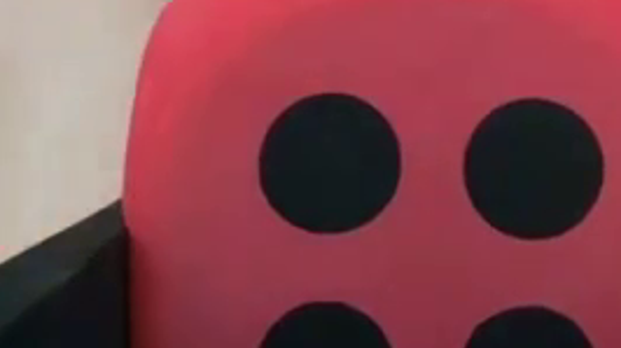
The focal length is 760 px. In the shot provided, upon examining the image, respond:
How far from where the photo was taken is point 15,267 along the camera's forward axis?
3.34 inches

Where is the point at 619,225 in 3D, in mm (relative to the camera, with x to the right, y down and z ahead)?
(37, 6, 90)

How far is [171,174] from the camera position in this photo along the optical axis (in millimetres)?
93

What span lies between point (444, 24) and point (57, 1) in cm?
24.8

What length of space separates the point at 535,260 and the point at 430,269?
13 mm

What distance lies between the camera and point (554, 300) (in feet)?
0.30

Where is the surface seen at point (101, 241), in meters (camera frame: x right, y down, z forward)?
(-0.024, 0.008, 0.091)

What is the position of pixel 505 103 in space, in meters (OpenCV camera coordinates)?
(0.024, -0.008, 0.090)

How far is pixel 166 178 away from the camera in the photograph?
0.09 m

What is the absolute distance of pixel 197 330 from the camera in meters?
0.09

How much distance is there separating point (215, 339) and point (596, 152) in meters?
0.05

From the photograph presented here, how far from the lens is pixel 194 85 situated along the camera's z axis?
92 millimetres

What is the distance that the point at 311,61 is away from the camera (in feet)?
0.30

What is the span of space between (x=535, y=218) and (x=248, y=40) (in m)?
0.04

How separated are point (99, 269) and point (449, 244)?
0.133 ft

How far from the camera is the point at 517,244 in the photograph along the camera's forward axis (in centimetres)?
9.1

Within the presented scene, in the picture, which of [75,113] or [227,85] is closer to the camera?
[227,85]

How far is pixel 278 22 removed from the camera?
0.09 metres

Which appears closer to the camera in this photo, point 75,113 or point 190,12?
point 190,12
